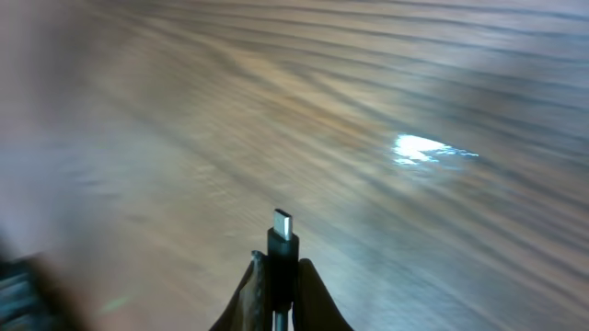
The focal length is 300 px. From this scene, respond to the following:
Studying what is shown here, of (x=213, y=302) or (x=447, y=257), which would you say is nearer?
(x=447, y=257)

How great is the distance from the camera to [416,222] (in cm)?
13.3

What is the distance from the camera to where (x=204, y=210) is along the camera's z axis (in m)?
0.196

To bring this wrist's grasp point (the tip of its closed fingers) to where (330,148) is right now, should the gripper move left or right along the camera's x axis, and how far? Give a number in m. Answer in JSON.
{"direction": "right", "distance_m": 0.019}

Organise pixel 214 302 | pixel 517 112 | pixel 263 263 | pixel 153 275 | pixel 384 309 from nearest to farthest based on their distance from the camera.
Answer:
pixel 263 263 → pixel 517 112 → pixel 384 309 → pixel 214 302 → pixel 153 275

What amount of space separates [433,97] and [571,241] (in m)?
0.072

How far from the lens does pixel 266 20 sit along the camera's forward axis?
15.5cm

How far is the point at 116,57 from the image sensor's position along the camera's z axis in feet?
0.719

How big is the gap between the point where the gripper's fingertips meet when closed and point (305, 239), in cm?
6.8

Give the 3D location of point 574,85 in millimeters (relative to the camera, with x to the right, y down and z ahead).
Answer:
(97, -27, 102)

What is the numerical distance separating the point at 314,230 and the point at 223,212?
63 mm

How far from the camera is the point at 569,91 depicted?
0.102 meters

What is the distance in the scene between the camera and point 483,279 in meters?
0.123

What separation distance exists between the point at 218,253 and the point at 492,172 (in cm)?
16.0

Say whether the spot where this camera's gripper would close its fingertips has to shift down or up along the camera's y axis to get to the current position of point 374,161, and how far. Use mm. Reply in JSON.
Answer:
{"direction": "up", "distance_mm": 36}

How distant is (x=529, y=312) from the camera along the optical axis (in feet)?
0.383

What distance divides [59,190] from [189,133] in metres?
0.197

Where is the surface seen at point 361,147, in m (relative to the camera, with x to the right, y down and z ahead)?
(0.032, -0.008, 0.140)

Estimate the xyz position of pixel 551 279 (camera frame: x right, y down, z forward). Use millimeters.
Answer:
(98, 44, 112)

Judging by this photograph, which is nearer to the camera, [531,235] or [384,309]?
[531,235]

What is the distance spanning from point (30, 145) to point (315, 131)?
1.073ft

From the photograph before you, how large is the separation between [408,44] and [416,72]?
1.2 centimetres

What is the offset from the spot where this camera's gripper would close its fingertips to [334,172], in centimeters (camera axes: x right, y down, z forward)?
(2.1, -3.1, 5.4)

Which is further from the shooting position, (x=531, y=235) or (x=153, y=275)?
(x=153, y=275)

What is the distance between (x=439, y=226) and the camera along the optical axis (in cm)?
12.9

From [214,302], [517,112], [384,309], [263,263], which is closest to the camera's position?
[263,263]

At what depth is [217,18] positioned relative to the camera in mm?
170
